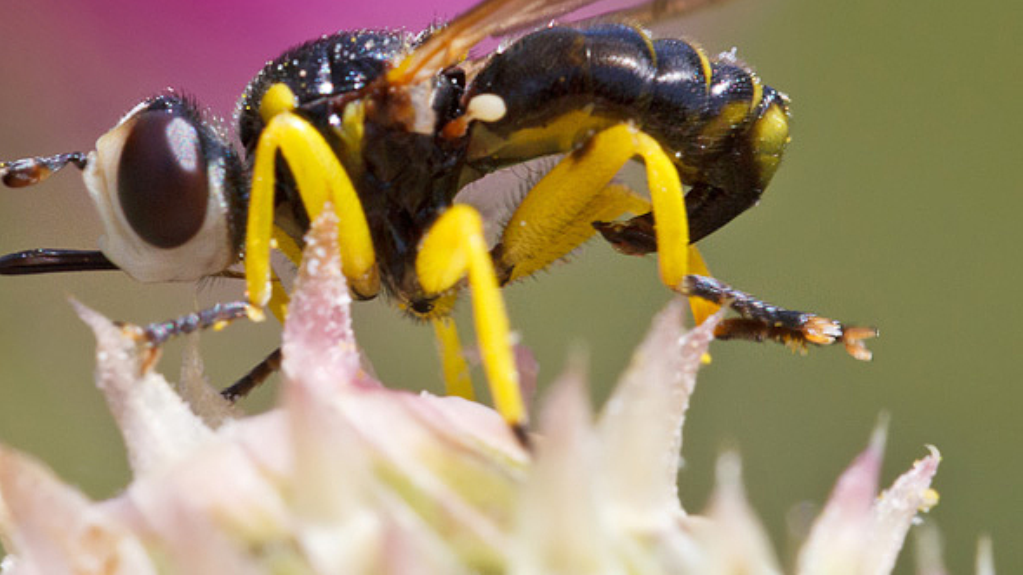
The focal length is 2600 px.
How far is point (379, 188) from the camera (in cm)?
3.4
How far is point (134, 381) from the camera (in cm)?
2.9
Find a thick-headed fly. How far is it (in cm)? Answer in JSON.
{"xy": [468, 131], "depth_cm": 3.5}
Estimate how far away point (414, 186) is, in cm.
3.4
